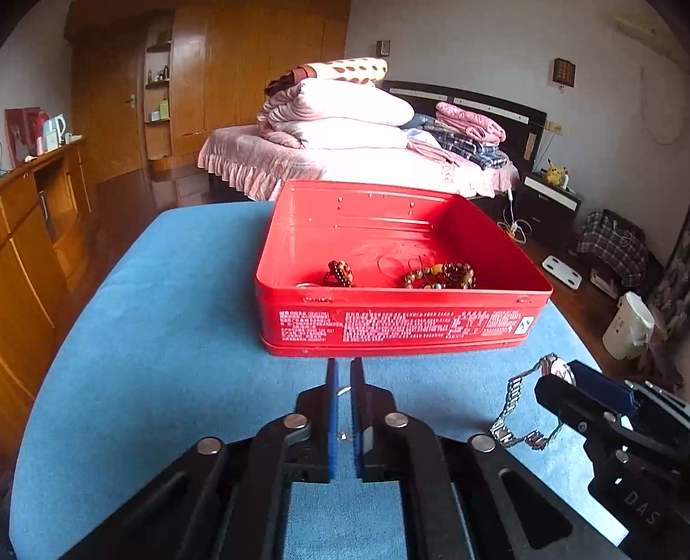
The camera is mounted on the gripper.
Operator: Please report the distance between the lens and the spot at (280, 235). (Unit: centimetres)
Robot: 28.0 cm
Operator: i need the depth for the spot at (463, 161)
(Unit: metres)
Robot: 1.459 m
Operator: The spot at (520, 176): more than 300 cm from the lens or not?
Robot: No
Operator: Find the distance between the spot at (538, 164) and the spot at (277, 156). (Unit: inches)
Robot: 85.4 in
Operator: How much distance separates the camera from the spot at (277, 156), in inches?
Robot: 43.3 in
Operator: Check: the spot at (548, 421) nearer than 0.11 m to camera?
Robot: No
